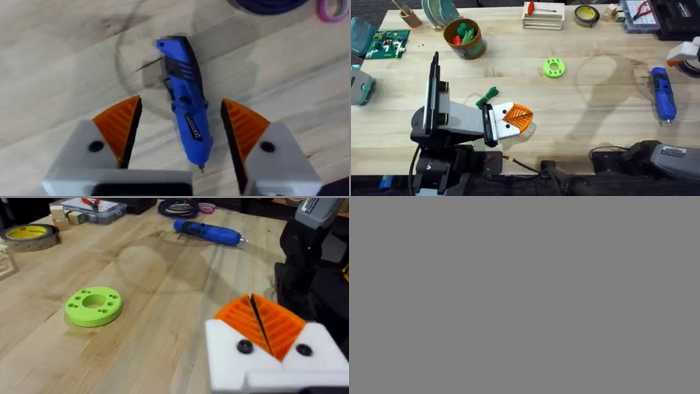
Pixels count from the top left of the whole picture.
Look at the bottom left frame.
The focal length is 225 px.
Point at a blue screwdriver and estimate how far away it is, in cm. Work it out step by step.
Location: (207, 232)
Opposite edges: (173, 226), (246, 240)
Size in the image = √((246 − 173)² + (240 − 226)²) = 74 px
True size ≈ 22.8 cm
Depth = focal length × true size ÷ size in the image = 225 × 22.8 ÷ 74 = 69.3 cm
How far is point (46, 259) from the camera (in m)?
0.505
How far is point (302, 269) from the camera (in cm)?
43.2
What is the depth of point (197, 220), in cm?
80.1
